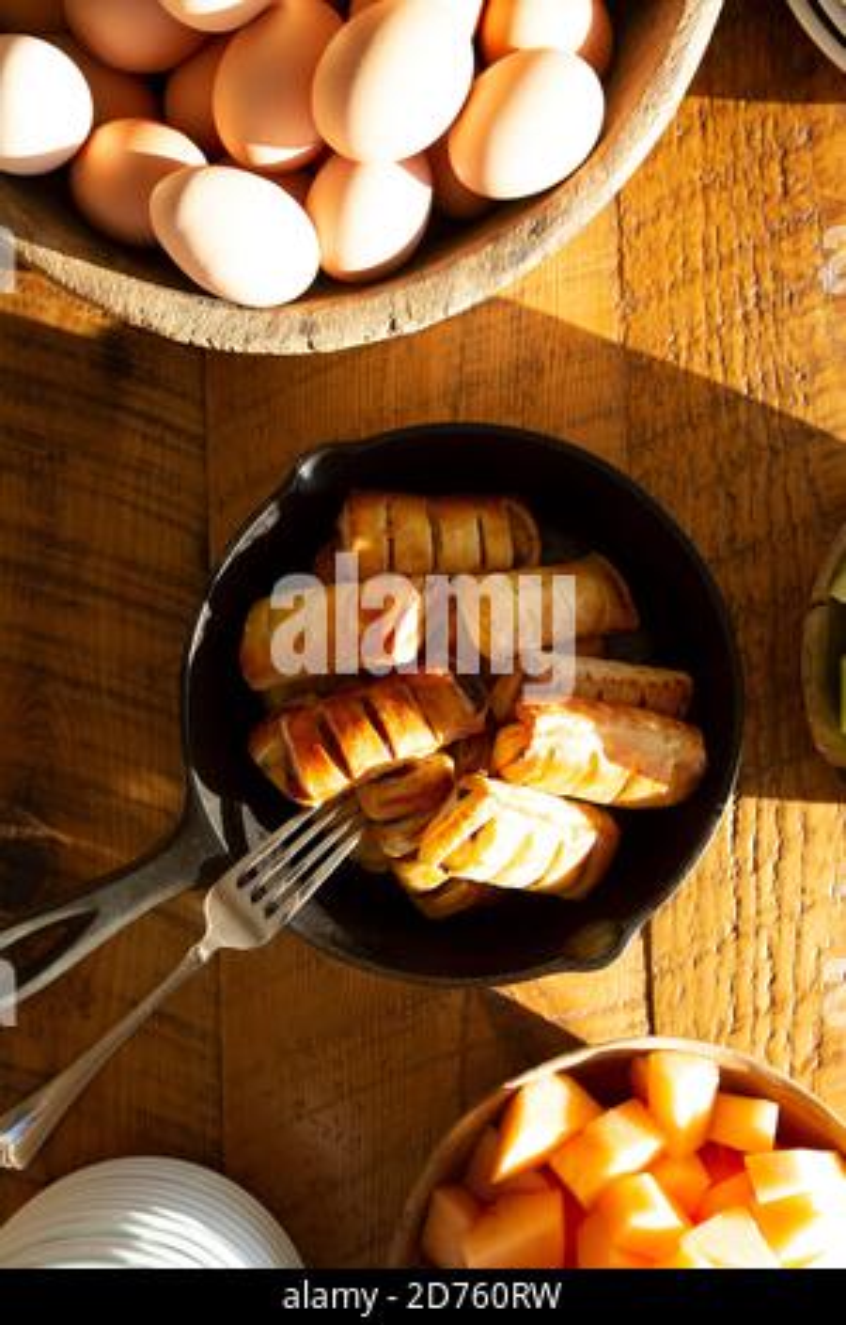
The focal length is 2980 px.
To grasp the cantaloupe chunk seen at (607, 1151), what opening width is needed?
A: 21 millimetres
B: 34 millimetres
A
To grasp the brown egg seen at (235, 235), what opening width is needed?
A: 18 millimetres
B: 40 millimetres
B
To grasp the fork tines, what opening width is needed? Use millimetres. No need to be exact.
22 millimetres
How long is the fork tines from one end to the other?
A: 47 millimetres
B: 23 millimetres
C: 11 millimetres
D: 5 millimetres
A
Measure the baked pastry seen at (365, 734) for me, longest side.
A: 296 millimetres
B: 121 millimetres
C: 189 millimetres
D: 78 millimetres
D
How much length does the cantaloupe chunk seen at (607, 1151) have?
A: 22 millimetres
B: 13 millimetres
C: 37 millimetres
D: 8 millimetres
C
